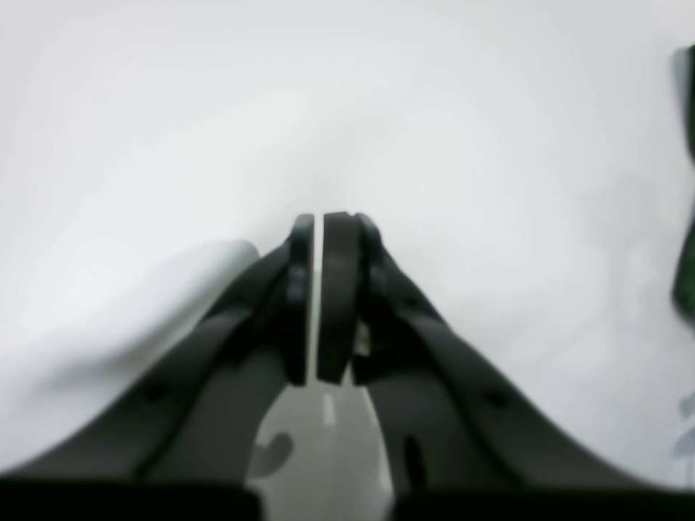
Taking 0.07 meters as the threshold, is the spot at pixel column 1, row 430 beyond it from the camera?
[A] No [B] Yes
B
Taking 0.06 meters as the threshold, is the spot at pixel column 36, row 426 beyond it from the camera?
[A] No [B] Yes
B
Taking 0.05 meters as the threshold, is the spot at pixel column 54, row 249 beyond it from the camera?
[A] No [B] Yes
B
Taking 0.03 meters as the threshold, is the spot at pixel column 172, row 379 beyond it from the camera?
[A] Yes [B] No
A
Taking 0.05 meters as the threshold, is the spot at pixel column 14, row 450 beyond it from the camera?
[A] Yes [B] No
A
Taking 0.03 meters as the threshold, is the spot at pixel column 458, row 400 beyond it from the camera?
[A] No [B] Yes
B
